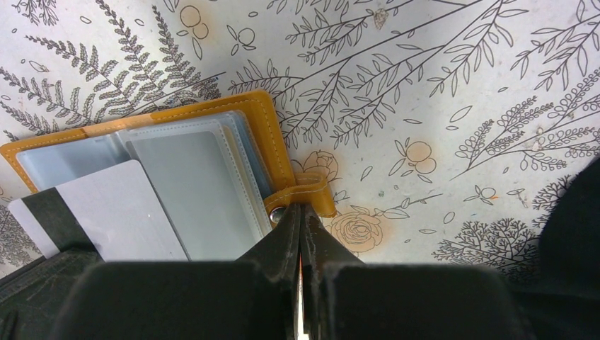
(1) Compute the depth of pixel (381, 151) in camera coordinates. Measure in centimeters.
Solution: It's 13.4 centimeters away.
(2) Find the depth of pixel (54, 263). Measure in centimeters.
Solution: Approximately 13.8 centimeters.
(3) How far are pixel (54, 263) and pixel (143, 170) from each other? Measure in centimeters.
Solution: 5.7 centimeters or so.
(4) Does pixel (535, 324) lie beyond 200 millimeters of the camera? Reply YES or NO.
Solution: NO.
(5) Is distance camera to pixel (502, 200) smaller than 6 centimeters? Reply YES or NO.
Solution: NO.
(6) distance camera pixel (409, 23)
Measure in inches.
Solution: I'd estimate 4.3 inches.
